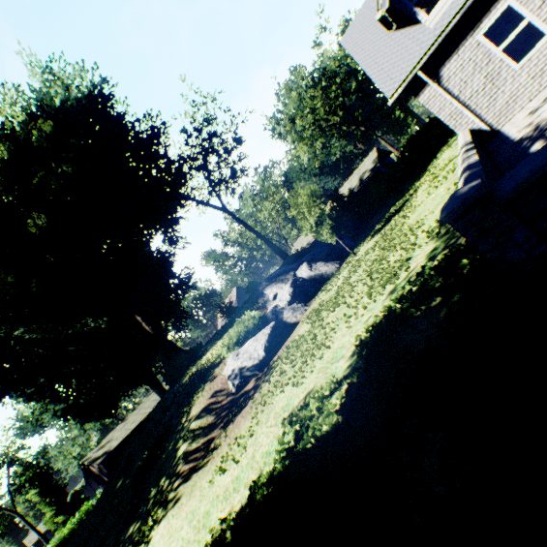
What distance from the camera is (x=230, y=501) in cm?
530

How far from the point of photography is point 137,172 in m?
29.1

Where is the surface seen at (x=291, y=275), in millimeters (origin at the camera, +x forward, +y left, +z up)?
(19947, -1167, -141)

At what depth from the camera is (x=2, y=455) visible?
157 ft

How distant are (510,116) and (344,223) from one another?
27.1 feet

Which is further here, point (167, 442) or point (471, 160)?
point (167, 442)

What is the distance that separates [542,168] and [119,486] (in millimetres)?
21383

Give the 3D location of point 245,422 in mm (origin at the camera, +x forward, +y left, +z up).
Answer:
(8270, 761, -4026)

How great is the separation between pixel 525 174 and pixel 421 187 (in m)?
15.0

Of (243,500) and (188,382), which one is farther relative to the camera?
(188,382)

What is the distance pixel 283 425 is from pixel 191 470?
198 inches

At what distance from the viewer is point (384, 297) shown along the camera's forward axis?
6666 mm

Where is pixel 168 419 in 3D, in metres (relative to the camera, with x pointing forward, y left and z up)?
(15.75, 5.42, -7.58)

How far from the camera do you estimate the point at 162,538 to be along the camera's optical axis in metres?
6.68

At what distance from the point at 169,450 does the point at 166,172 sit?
23.7 meters

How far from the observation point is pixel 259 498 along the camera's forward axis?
175 inches

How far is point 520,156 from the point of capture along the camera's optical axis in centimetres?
631

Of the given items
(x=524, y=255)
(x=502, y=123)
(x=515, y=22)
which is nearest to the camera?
(x=524, y=255)

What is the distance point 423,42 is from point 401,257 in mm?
7688

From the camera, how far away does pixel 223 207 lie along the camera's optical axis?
31.0 metres

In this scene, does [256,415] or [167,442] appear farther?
[167,442]

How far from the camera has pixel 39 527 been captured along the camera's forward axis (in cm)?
7411

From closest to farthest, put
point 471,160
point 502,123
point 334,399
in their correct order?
point 334,399 < point 471,160 < point 502,123
